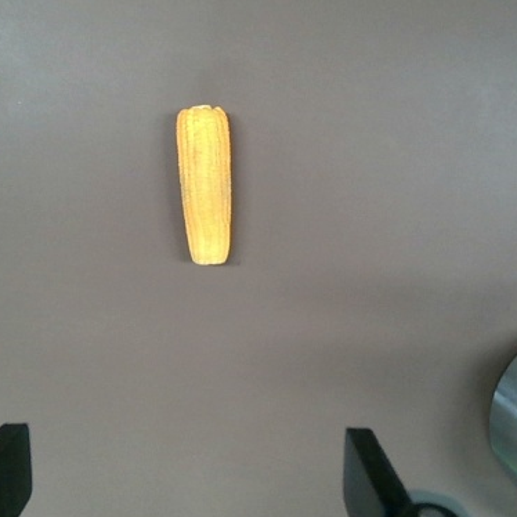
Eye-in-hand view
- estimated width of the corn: 0.046 metres.
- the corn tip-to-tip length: 0.153 metres.
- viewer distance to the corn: 0.495 metres.
